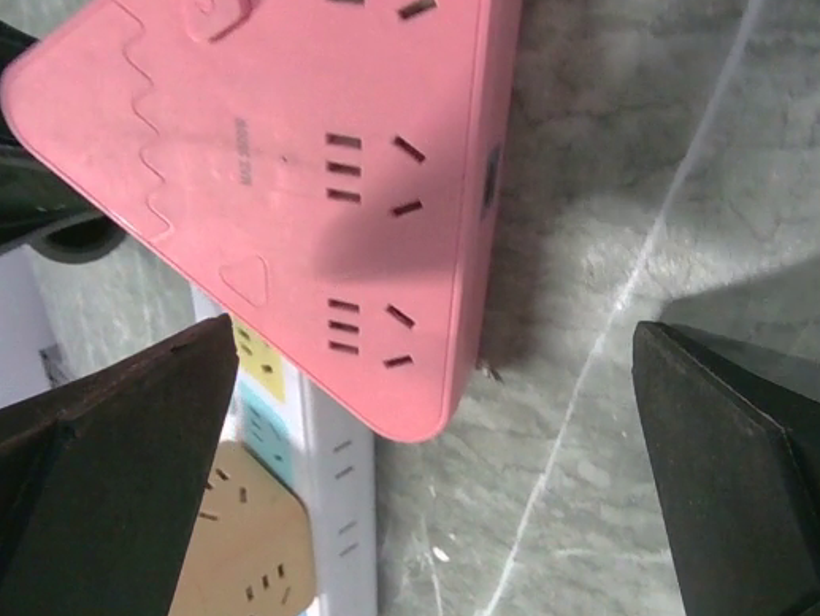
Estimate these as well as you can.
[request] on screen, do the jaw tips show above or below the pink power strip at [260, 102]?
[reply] below
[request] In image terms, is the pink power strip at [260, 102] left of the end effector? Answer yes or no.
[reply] yes
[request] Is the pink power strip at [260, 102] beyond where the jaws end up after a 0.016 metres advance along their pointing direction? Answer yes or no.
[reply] yes
